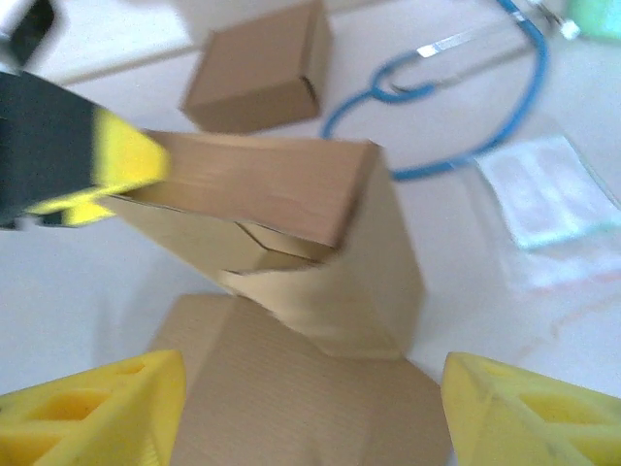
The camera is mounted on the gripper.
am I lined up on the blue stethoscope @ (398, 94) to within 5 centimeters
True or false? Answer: False.
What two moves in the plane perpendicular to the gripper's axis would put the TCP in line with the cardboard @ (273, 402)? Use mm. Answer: 27 millimeters left, 154 millimeters down.
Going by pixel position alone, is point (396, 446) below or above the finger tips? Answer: Below.
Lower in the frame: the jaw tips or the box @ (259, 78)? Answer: The jaw tips.
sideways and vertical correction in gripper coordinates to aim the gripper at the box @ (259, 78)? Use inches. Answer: 2.2 inches left, 1.5 inches up.
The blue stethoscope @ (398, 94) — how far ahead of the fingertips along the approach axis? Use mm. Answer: 333 millimeters.
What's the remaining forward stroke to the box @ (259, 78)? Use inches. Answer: 14.0 inches.
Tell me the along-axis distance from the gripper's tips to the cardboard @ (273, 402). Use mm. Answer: 116 millimeters.
